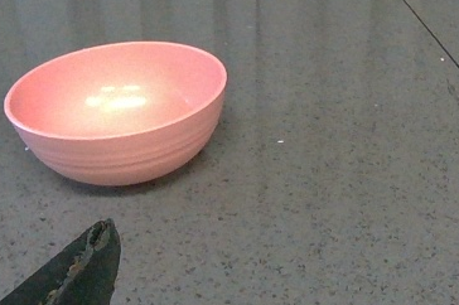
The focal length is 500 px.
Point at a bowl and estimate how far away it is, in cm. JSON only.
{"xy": [119, 112], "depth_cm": 37.3}
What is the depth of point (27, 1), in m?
0.66
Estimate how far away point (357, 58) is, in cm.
47.9
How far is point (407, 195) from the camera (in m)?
0.30
